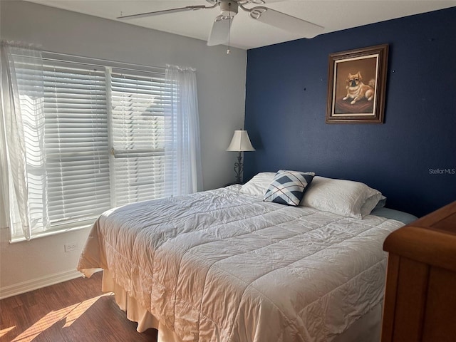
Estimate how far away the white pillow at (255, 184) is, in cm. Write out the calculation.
Edge pixels: (240, 191), (275, 172)
True size ≈ 42.5 cm
Apparent size = √((275 - 240)² + (191 - 172)²) = 40 px
Focal length ≈ 310 px
Depth = focal length · true size / apparent size = 310 · 42.5 / 40 = 329.4 cm
